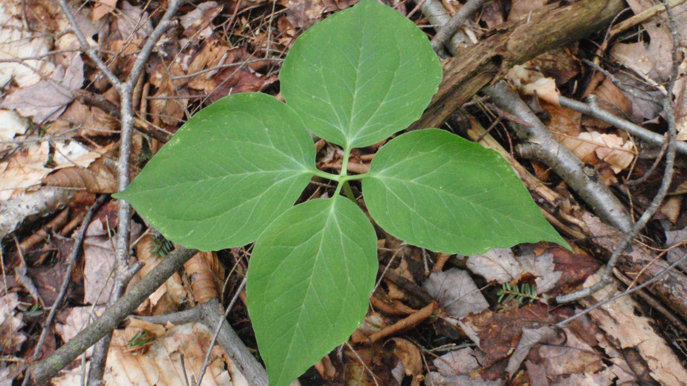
How wide should I open the fingers to get around the fallen twig at (68, 271) in cm?
0.4 centimeters
Can you estimate how wide the small stick at (111, 316) actually is in cm?
1.0 centimeters
The green leaf at (451, 196) length in cm?
9.6 centimeters
